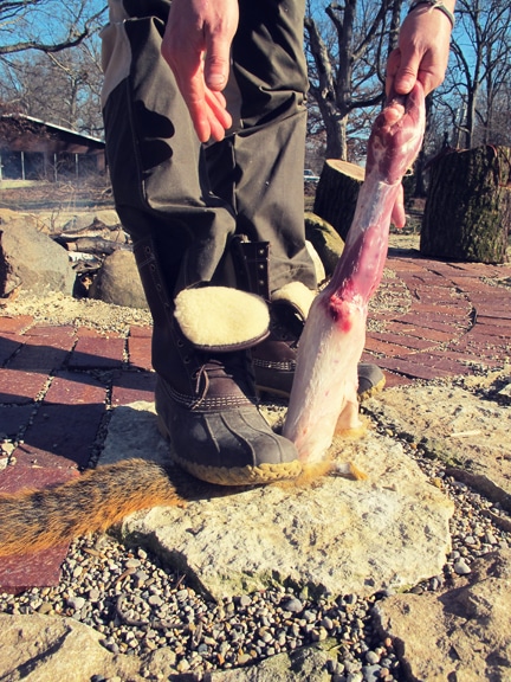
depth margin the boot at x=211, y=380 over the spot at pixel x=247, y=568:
7 inches
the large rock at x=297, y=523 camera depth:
39 inches
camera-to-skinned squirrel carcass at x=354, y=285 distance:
43 inches
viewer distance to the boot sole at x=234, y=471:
40 inches
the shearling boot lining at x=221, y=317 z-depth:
43 inches
